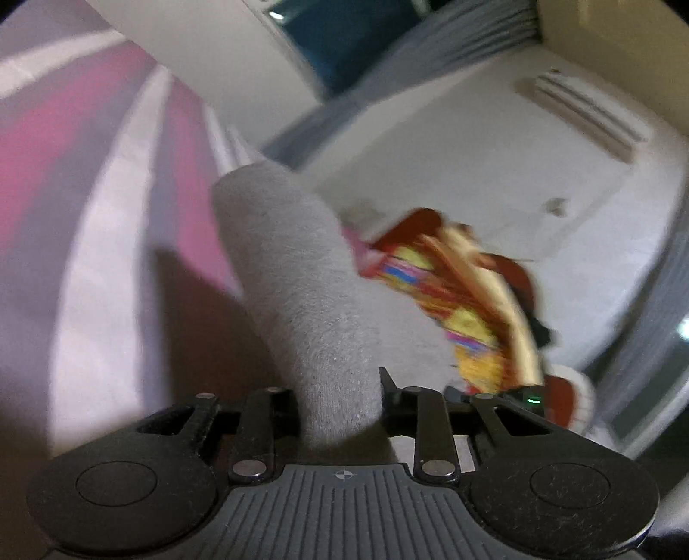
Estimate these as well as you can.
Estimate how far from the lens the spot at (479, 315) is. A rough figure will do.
85 cm
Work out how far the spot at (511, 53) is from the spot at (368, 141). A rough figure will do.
141 cm
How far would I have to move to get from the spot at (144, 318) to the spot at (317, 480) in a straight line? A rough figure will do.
16 cm
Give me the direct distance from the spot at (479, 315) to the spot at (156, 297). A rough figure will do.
84 cm
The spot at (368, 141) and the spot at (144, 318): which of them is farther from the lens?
the spot at (368, 141)
